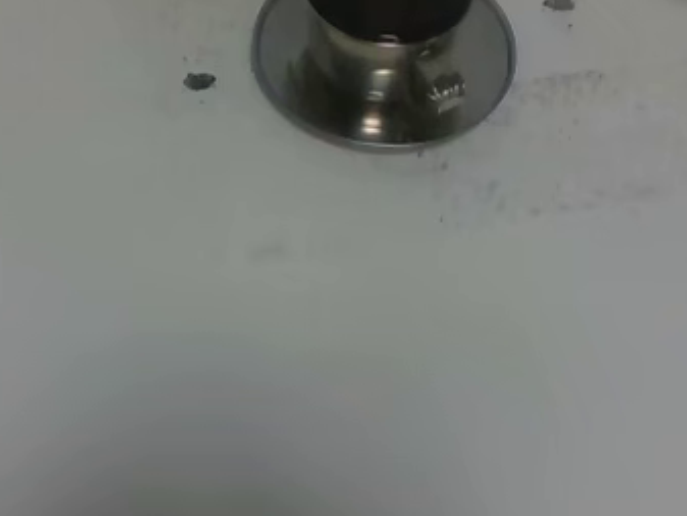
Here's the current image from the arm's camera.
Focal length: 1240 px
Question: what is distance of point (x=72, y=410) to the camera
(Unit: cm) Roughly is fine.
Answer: 36 centimeters.

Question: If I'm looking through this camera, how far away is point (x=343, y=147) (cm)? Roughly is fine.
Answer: 42 centimeters.

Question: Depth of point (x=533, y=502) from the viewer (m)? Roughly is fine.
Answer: 0.35 meters.

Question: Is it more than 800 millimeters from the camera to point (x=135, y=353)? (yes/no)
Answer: No.

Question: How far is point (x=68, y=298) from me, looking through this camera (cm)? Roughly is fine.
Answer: 38 centimeters.

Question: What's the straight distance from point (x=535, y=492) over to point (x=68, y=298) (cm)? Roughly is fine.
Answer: 15 centimeters.

